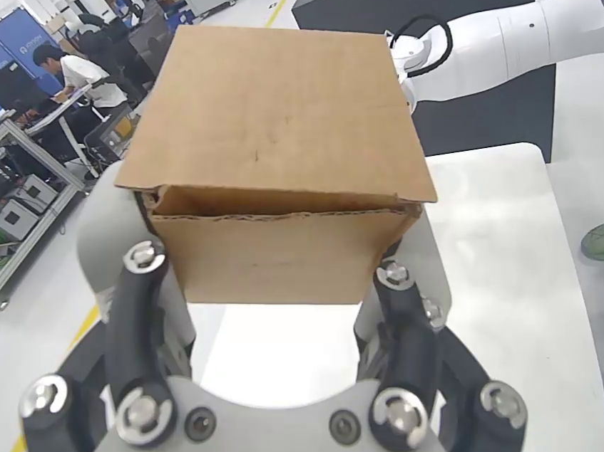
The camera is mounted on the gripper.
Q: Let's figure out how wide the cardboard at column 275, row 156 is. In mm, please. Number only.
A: 84
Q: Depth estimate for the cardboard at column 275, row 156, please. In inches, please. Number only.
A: 3.7
